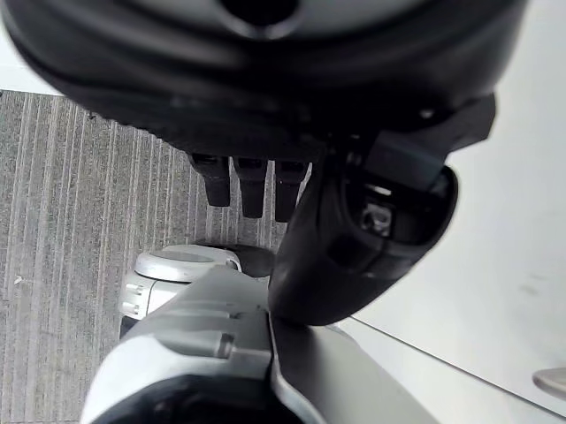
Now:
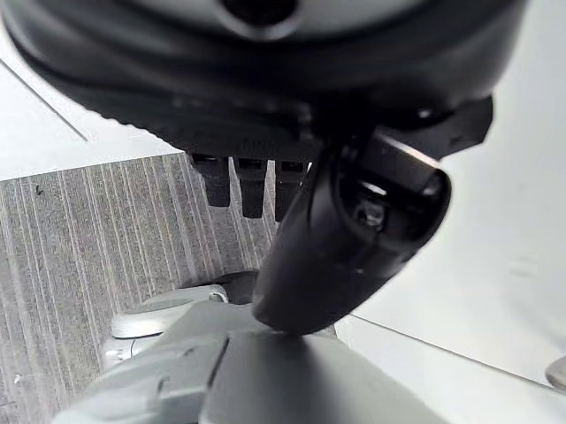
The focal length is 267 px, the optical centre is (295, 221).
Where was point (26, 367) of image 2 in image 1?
[30, 272]
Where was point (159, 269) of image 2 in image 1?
[179, 221]
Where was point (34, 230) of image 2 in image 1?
[76, 149]
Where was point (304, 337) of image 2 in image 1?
on the gripper
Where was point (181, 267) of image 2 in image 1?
[200, 225]
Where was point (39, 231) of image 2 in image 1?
[81, 152]
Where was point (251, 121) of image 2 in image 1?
on the gripper
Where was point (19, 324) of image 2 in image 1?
[35, 231]
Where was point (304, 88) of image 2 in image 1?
on the gripper
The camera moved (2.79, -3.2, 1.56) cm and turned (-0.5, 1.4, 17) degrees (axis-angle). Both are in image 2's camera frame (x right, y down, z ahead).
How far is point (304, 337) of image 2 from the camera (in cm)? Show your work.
Match in image 1: it moves with the camera, so can't triangulate
Estimated depth: about 7.5 cm
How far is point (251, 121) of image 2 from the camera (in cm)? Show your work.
Match in image 1: it moves with the camera, so can't triangulate
Estimated depth: about 5.6 cm
